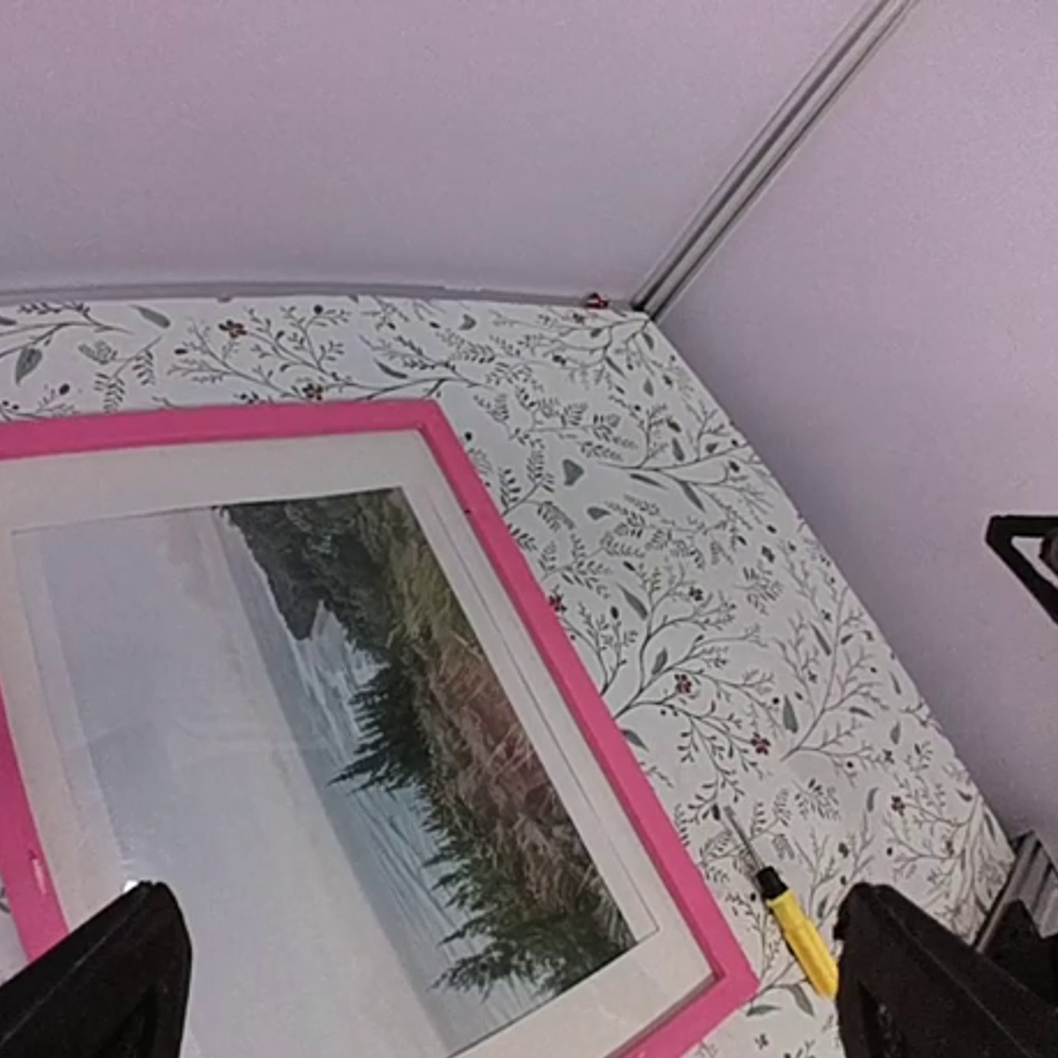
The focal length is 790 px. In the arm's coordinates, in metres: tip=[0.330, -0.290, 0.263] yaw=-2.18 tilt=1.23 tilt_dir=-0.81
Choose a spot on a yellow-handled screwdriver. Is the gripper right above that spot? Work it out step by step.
Yellow-handled screwdriver: at (800, 934)
Spot straight below the gripper: (205, 1035)
Offset right in the picture ≈ 0.341 m
Offset up in the picture ≈ 0.078 m
Picture right, in the arm's axes = (cos(yaw), sin(yaw)) = (cos(-2.18), sin(-2.18)) = (-0.572, -0.820)
Picture up, in the arm's axes = (-sin(yaw), cos(yaw)) = (0.820, -0.572)
Move = offset right * picture right + offset up * picture up = 0.341 * (-0.572, -0.820) + 0.078 * (0.820, -0.572) = (-0.131, -0.324) m
Target = tip + move = (0.330, -0.290) + (-0.131, -0.324) = (0.199, -0.614) m
Length of the move = sqrt((-0.131)^2 + (-0.324)^2) = 0.349 m
Lined up (within 0.02 m)? 0.349 >= 0.02, so no
